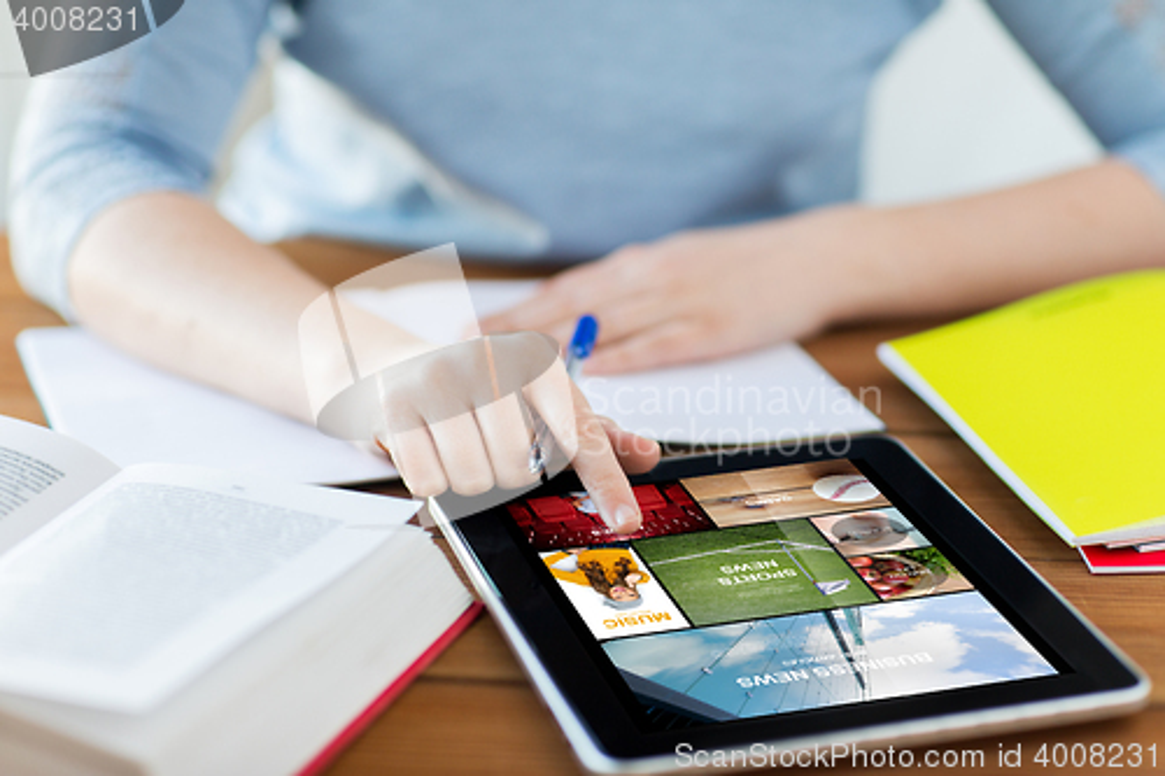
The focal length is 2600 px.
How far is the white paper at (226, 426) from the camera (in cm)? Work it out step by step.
Endpoints: (23, 331), (379, 481)
Physical size ~ 20.6 cm
Size in the image = sqrt((379 - 23)**2 + (481 - 331)**2) = 386 px
Depth = focal length * physical size / size in the image = 2600 * 20.6 / 386 = 138.8 cm
